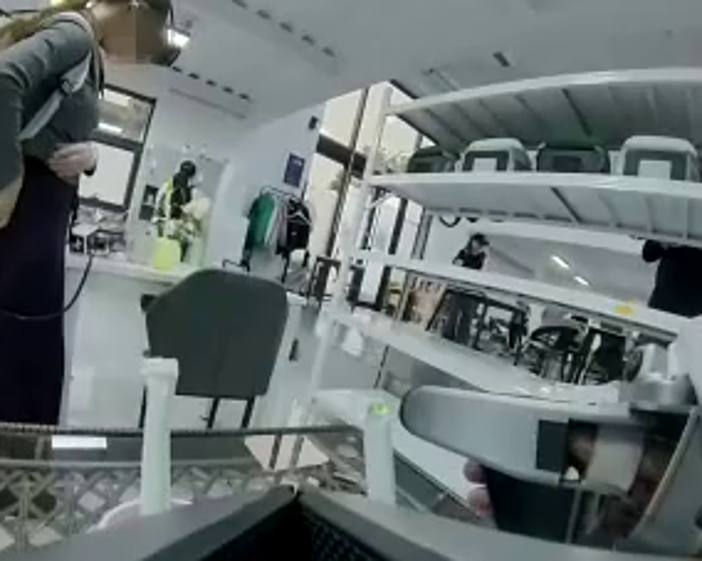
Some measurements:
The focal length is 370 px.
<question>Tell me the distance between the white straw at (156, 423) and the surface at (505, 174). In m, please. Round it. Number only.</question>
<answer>1.6</answer>
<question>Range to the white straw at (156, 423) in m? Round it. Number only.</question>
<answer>0.2</answer>
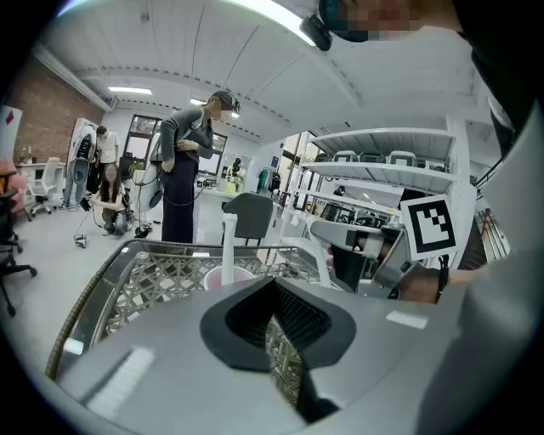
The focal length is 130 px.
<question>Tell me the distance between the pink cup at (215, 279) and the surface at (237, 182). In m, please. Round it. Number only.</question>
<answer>1.4</answer>
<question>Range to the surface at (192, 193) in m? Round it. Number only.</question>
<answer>0.9</answer>
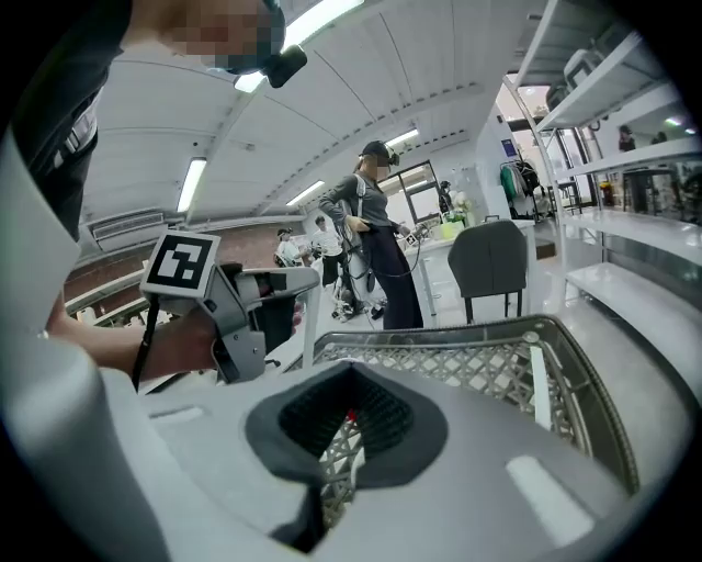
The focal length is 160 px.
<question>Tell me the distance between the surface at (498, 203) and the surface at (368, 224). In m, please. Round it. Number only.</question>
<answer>4.0</answer>
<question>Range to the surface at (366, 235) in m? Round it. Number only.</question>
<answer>1.0</answer>
